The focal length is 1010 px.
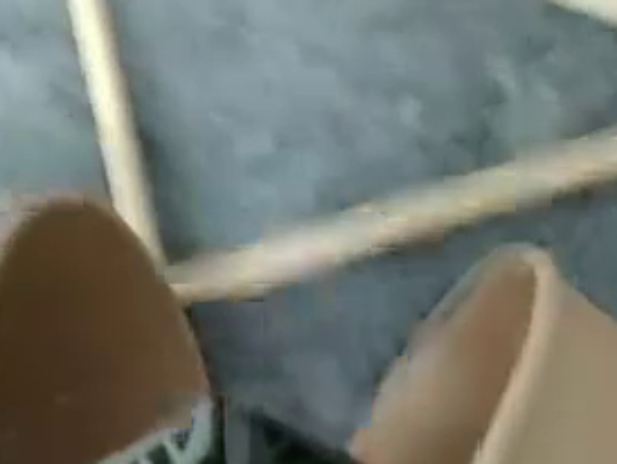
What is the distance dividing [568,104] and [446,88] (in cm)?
2.3

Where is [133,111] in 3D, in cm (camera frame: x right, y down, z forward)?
(-3.4, -2.4, 20.2)

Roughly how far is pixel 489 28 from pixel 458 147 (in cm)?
2.3

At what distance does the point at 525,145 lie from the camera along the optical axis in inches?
7.42

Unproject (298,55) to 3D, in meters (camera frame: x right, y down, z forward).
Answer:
(-0.002, -0.034, 0.198)

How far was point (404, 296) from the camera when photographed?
191 mm

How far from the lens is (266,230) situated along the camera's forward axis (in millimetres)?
196

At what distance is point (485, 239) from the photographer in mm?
188

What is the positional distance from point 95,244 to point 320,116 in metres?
0.052

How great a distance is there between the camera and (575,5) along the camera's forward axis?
7.41 inches

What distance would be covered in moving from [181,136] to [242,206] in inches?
0.73

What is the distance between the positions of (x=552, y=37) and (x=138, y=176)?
0.083 meters

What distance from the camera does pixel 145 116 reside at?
0.663 feet

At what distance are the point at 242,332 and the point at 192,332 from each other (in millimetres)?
12

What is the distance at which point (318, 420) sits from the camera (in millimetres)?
192

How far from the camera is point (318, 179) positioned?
7.67 inches

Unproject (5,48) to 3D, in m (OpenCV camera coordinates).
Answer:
(-0.061, -0.037, 0.209)

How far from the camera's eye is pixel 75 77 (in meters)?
0.206
